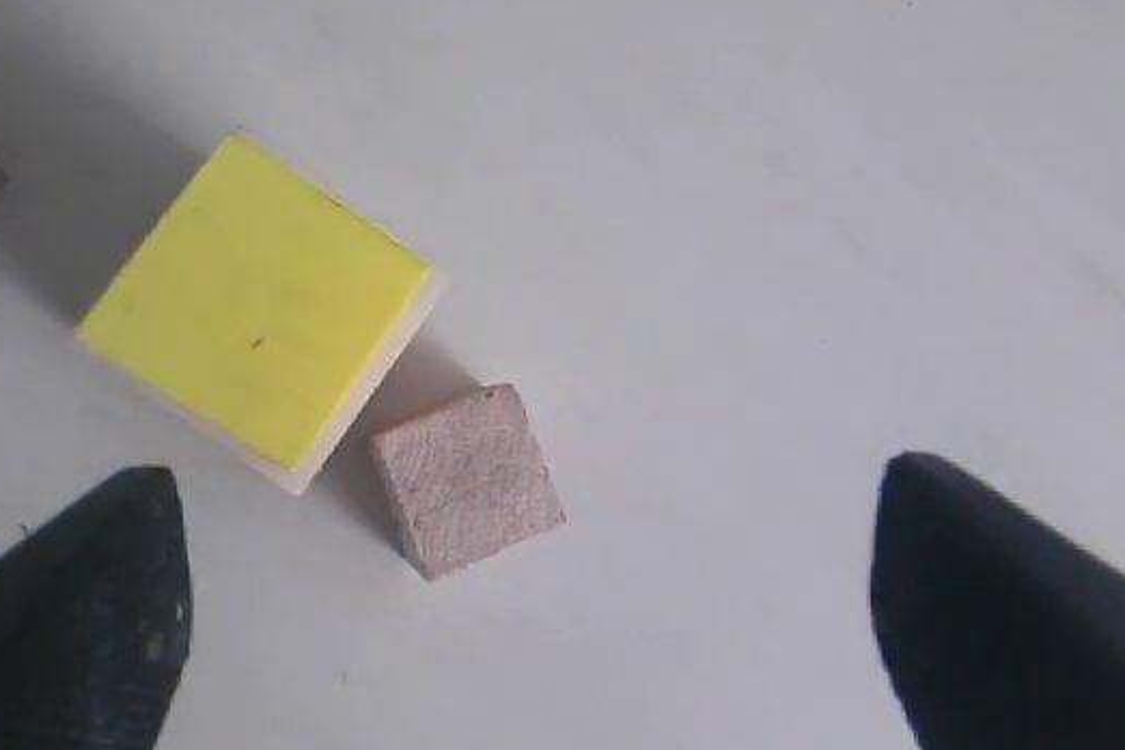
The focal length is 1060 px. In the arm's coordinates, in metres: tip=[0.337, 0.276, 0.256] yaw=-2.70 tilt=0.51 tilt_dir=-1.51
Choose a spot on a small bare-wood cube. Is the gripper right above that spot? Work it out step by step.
Small bare-wood cube: at (466, 477)
Spot straight below the gripper: (349, 412)
Error right in the picture ≈ 0.035 m
Error up in the picture ≈ -0.018 m
Picture right, in the arm's axes = (cos(yaw), sin(yaw)) = (cos(-2.70), sin(-2.70)) = (-0.904, -0.427)
Picture up, in the arm's axes = (-sin(yaw), cos(yaw)) = (0.427, -0.904)
Move = error right × picture right + error up × picture up = 0.035 × (-0.904, -0.427) + (-0.018) × (0.427, -0.904) = (-0.039, 0.001) m
Goal = tip + move = (0.337, 0.276) + (-0.039, 0.001) = (0.298, 0.277) m
Distance to move = √((-0.039)² + 0.001²) = 0.039 m
Lined up (within 0.02 m)? 0.039 ≥ 0.02, so no
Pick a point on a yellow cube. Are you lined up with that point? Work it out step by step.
Yellow cube: at (266, 307)
Spot straight below the gripper: (349, 412)
Error right in the picture ≈ -0.031 m
Error up in the picture ≈ 0.031 m
Picture right, in the arm's axes = (cos(yaw), sin(yaw)) = (cos(-2.70), sin(-2.70)) = (-0.904, -0.427)
Picture up, in the arm's axes = (-sin(yaw), cos(yaw)) = (0.427, -0.904)
Move = error right × picture right + error up × picture up = -0.031 × (-0.904, -0.427) + 0.031 × (0.427, -0.904) = (0.041, -0.015) m
Goal = tip + move = (0.337, 0.276) + (0.041, -0.015) = (0.378, 0.261) m
Distance to move = √(0.041² + (-0.015)²) = 0.044 m
Lined up (within 0.02 m)? 0.044 ≥ 0.02, so no
